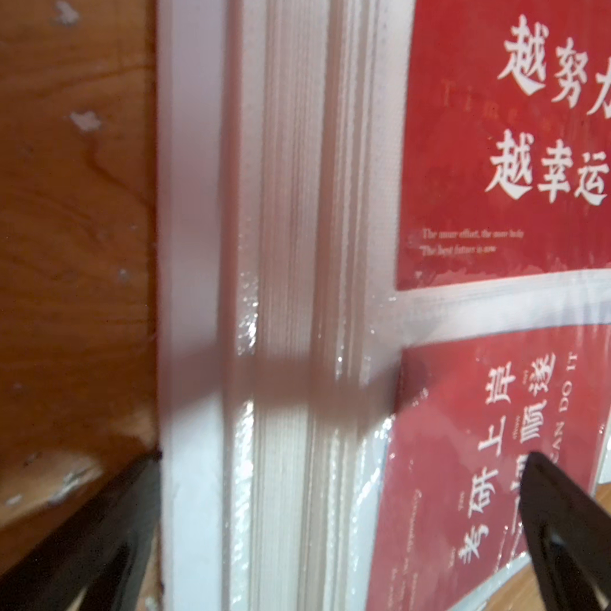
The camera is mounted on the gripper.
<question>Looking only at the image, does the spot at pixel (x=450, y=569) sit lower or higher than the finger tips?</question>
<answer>Lower.</answer>
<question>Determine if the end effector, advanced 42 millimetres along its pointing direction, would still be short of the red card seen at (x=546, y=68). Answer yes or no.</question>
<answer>Yes.</answer>
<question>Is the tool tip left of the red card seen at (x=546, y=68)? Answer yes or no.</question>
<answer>Yes.</answer>
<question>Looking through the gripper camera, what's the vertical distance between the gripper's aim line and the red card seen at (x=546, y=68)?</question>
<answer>83 millimetres up.</answer>
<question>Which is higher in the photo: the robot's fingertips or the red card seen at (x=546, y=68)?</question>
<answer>The red card seen at (x=546, y=68).</answer>
